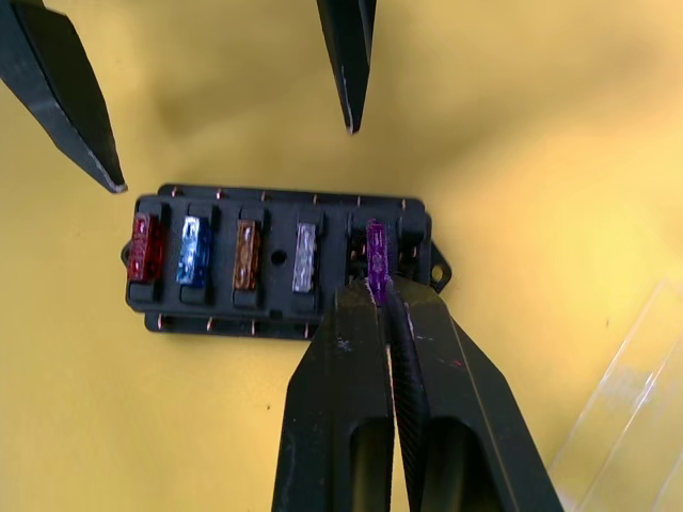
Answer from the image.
When passing the purple fuse at (378, 251) over to the red fuse at (145, 258), does the object travel leftward in the photo?
[A] yes
[B] no
A
An arrow in the image starts at the purple fuse at (378, 251) and ends at the red fuse at (145, 258). Ignoring vertical movement, which way does it point, left or right?
[A] right
[B] left
B
